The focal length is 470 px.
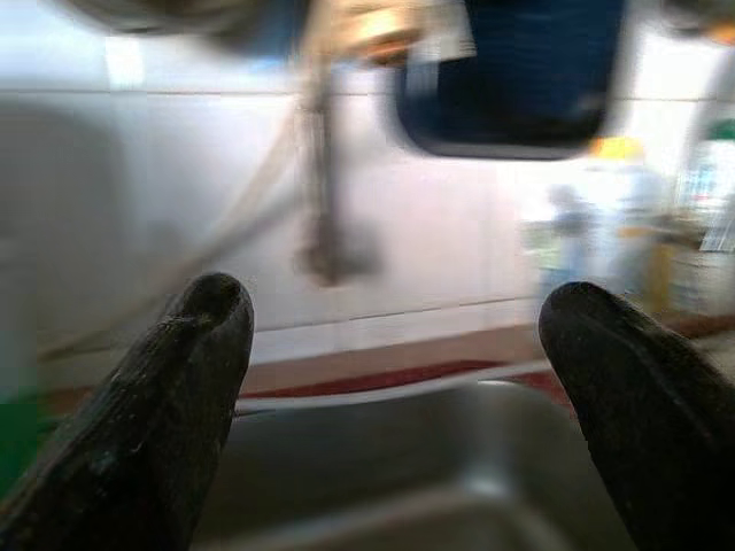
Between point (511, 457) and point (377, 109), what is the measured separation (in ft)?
1.224

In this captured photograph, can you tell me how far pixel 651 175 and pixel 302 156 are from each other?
372mm

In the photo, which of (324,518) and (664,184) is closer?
(324,518)

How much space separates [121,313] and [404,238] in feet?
0.961

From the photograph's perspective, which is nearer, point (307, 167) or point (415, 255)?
point (307, 167)

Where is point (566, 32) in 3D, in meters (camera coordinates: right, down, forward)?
(0.192, -0.236, 0.440)

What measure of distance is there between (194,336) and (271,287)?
1.329 ft

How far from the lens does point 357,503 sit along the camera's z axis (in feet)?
1.495

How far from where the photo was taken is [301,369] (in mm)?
472

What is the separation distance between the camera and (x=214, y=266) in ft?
1.470

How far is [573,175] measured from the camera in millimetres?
528

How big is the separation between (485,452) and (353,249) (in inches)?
9.83

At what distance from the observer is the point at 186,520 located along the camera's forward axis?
7.1cm

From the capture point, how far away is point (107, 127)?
15.71 inches

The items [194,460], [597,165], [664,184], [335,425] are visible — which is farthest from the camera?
[664,184]

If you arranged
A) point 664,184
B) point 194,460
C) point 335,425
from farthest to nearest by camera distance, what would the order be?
point 664,184 → point 335,425 → point 194,460

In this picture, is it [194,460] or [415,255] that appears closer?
[194,460]

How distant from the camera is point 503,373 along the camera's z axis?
0.451m

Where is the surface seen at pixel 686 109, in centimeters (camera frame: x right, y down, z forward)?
(38.9, -20.3, 55.4)

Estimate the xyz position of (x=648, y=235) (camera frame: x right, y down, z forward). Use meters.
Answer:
(0.307, -0.043, 0.499)

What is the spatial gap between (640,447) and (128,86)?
0.455 m

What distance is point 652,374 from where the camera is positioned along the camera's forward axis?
0.067 m

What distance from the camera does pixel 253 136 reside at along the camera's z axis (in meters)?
0.432
